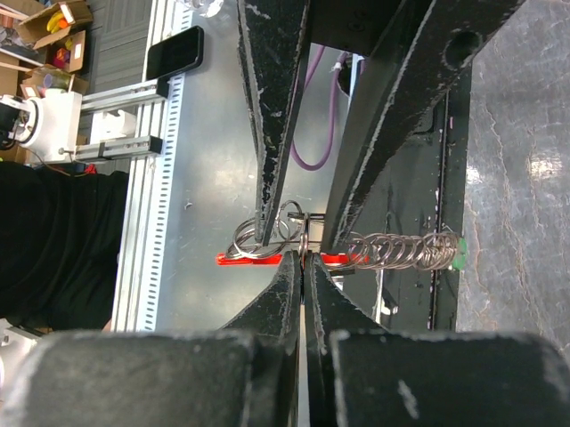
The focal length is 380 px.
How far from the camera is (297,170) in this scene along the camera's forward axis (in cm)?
56.3

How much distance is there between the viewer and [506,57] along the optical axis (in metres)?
0.423

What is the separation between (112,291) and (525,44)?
94.6cm

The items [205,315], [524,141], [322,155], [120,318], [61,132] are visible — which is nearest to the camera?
[524,141]

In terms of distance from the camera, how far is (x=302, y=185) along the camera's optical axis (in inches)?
21.81

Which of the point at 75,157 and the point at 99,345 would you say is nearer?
the point at 99,345

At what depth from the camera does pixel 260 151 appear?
0.114 metres

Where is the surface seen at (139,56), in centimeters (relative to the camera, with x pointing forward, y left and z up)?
(221.5, 82.0, 89.0)

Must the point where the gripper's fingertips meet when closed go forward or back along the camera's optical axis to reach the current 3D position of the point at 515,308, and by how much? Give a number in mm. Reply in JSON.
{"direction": "forward", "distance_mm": 242}

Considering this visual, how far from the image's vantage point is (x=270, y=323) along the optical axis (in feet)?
0.268

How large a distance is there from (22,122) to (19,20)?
240.4cm

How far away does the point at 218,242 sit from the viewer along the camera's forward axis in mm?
631

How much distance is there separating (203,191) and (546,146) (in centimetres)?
49.9

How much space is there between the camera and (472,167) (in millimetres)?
431

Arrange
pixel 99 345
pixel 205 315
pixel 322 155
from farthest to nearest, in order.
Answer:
pixel 205 315, pixel 322 155, pixel 99 345

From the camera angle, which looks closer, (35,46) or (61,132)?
(61,132)

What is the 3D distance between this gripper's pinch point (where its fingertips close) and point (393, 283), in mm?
346

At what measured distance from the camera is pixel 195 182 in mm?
676

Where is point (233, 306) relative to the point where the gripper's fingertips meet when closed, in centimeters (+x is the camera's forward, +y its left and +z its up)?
(45.0, 8.5, -12.6)

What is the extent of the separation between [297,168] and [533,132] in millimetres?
301

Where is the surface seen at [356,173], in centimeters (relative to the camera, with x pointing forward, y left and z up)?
(11.6, -2.2, 1.2)

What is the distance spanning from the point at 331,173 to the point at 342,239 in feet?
1.325

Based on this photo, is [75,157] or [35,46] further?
[35,46]

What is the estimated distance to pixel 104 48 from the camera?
2429mm

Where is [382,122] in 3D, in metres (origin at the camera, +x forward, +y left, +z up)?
(0.103, -0.027, 0.025)

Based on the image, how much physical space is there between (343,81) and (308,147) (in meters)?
0.104

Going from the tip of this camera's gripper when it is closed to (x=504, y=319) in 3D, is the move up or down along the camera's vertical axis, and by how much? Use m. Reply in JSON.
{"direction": "down", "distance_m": 0.096}
